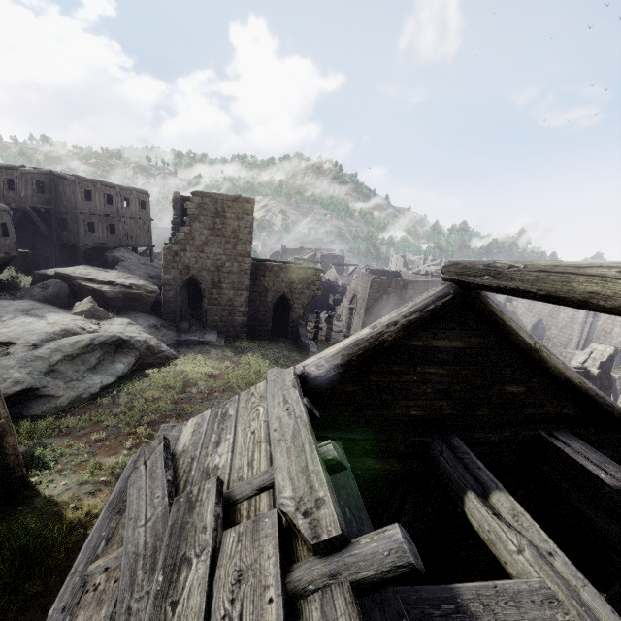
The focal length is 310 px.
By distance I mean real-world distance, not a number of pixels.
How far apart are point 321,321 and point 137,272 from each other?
852 inches

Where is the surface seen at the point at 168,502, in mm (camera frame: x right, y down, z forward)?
(-1342, 1809, 2932)

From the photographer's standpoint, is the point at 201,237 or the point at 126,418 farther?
the point at 201,237

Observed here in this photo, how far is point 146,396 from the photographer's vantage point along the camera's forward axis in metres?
12.7

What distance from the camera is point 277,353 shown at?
2136cm

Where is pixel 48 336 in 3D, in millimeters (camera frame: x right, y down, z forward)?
(-11432, 1120, 13523)

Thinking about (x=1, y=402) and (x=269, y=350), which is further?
(x=269, y=350)

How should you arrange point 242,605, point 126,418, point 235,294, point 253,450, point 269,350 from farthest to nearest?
point 235,294 → point 269,350 → point 126,418 → point 253,450 → point 242,605

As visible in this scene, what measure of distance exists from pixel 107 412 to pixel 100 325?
24.3 ft

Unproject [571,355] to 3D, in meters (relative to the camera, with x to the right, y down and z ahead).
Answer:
(20.19, 3.48, 23.97)

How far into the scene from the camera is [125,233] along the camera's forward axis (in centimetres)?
3195

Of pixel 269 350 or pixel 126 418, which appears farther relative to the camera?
pixel 269 350

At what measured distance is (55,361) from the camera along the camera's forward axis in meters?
12.3

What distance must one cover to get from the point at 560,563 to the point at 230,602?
3.43 metres

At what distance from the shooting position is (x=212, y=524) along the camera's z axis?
2.35 metres

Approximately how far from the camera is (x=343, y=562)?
1931 mm

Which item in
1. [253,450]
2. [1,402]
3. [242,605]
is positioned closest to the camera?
[242,605]

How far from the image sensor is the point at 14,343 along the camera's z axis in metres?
13.0

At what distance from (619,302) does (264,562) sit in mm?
3279

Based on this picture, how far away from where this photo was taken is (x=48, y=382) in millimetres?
11617

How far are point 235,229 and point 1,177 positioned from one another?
19898 mm

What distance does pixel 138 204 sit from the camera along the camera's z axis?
1310 inches

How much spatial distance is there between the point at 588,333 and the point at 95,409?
41.0m
